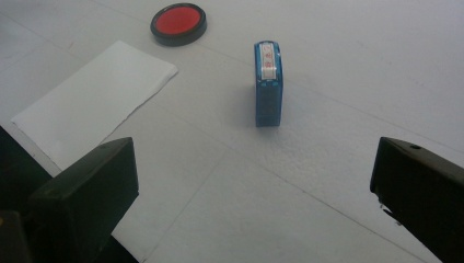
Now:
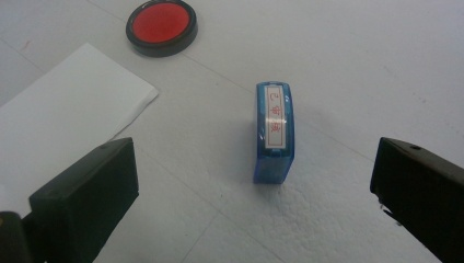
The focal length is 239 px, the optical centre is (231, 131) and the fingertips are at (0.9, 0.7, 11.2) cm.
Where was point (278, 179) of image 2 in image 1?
[275, 119]
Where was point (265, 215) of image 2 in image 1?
[266, 148]
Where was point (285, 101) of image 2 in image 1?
[275, 53]
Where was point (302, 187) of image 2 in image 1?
[295, 128]
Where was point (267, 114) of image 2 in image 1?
[262, 60]
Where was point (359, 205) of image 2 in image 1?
[341, 137]
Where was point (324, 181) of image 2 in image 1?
[312, 122]
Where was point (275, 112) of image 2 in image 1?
[267, 56]
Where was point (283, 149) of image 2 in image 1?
[275, 79]
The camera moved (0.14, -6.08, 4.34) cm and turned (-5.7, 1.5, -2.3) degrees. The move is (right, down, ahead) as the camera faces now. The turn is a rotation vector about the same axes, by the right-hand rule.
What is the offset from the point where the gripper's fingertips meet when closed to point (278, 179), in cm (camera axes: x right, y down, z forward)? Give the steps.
Same point in image 1: (275, 119)
Lens distortion: small
Without the rotation = (275, 119) rotated by (5.7, -1.5, 2.3) degrees = (270, 97)
Disparity in y = 97 - 179 = -82 px
Pixels from centre = 97 - 131 = -34 px
Depth = (focal length * move down - pixels from centre * move ahead) / disparity = (239 * (-6.08) - (-34) * 4.34) / (-82) = (-1453.12 - (-147.56)) / (-82) = -1305.56 / (-82) = 15.9 cm
Right of the camera = (x - centre x) * depth / focal length = (278 - 231) * 15.9 / 239 = 3.1 cm
Down from the camera = (y - centre y) * depth / focal length = (179 - 131) * 15.9 / 239 = 3.2 cm
From the fingertips = (right, down, depth) - fingertips = (3.1, 3.2, 15.9) - (0.9, 0.7, 11.2) = (2.2, 2.5, 4.7) cm
If I closed now, would that point be between the fingertips? no
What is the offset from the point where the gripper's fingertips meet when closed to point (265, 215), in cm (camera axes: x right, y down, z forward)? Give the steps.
Same point in image 1: (266, 148)
Lens distortion: small
Without the rotation = (266, 148) rotated by (5.7, -1.5, 2.3) degrees = (259, 125)
Disparity in y = 125 - 215 = -90 px
Pixels from centre = 125 - 131 = -6 px
Depth = (focal length * move down - pixels from centre * move ahead) / disparity = (239 * (-6.08) - (-6) * 4.34) / (-90) = (-1453.12 - (-26.04)) / (-90) = -1427.08 / (-90) = 15.9 cm
Right of the camera = (x - centre x) * depth / focal length = (265 - 231) * 15.9 / 239 = 2.3 cm
Down from the camera = (y - centre y) * depth / focal length = (215 - 131) * 15.9 / 239 = 5.6 cm
From the fingertips = (right, down, depth) - fingertips = (2.3, 5.6, 15.9) - (0.9, 0.7, 11.2) = (1.4, 4.9, 4.7) cm
If I closed now, would that point be between the fingertips? no
